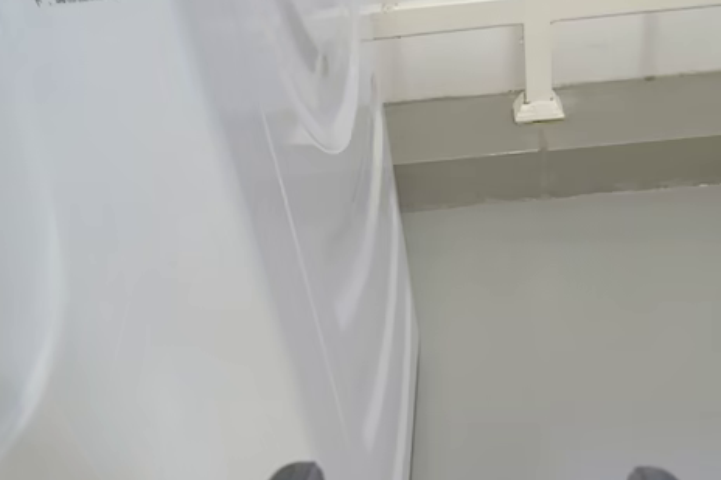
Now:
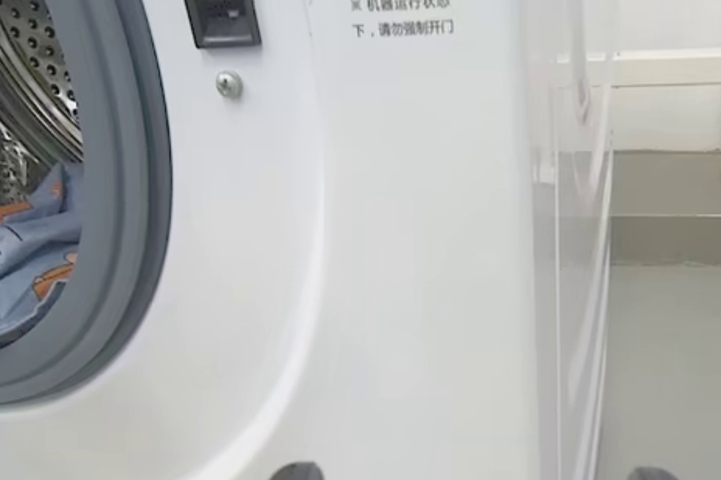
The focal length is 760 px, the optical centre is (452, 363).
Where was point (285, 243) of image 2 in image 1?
[23, 203]
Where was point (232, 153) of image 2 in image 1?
out of view
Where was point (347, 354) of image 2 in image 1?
[98, 298]
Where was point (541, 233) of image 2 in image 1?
[247, 168]
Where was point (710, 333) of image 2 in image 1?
[515, 261]
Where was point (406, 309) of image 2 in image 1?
[141, 249]
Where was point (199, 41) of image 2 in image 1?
out of view
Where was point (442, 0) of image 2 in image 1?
out of view
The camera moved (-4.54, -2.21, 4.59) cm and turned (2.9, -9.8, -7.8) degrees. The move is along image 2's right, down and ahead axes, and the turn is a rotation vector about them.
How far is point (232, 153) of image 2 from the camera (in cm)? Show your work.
In image 1: out of view, so can't triangulate
Estimated depth ≈ 25.4 cm
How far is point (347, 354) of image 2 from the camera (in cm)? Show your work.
In image 1: (98, 298)
Lens distortion: small
With the camera's turn undone = (98, 298) rotated by (-2.9, 9.8, 7.8) degrees = (255, 303)
Parallax in x = 255 - 347 = -92 px
Pixels from centre = 255 - 452 = -197 px
Depth = (focal length * move right - pixels from centre * move ahead) / parallax = (760 * (-4.54) - (-197) * 4.59) / (-92) = (-3450.4 - (-904.23)) / (-92) = -2546.17 / (-92) = 27.7 cm
